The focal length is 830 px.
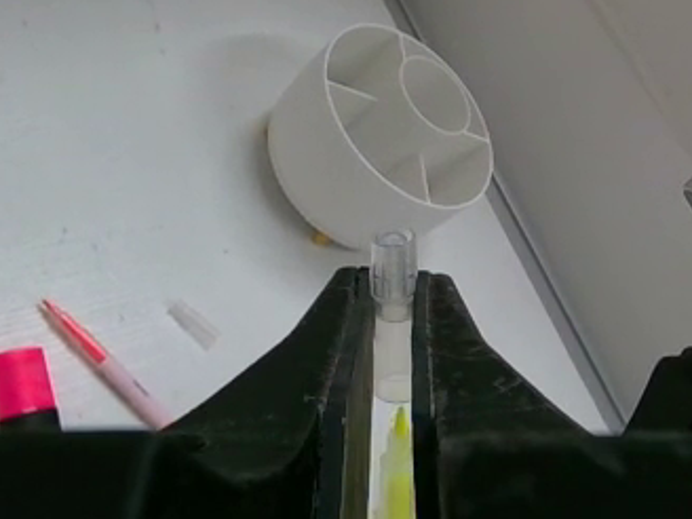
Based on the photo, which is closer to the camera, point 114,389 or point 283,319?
point 114,389

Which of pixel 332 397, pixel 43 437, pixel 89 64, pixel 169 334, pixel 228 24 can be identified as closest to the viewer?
pixel 43 437

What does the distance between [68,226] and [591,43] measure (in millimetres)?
489

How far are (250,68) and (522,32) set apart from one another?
295mm

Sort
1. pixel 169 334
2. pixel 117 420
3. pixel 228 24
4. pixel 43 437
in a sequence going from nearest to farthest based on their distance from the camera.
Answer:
pixel 43 437 → pixel 117 420 → pixel 169 334 → pixel 228 24

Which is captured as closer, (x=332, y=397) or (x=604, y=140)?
(x=332, y=397)

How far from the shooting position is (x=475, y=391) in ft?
0.294

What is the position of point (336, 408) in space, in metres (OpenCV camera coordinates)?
(-0.001, 0.015, 0.087)

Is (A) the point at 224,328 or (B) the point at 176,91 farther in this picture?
(B) the point at 176,91

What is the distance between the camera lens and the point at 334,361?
0.329 ft

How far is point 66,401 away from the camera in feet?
1.463

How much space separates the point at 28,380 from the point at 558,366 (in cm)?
43.6

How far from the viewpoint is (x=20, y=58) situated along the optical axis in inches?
20.25

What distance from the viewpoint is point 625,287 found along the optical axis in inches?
29.31

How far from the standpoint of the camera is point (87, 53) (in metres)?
0.545

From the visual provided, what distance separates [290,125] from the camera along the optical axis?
55.7cm

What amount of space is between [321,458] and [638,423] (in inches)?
6.29

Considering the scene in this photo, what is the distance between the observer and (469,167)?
1.931 feet

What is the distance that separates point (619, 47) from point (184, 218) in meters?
0.424

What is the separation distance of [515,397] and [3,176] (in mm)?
445

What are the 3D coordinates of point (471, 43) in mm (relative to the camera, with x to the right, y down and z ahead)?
(127, -219, 815)

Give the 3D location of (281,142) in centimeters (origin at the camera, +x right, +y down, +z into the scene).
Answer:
(-4.3, -8.0, 56.7)

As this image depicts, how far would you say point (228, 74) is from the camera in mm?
612
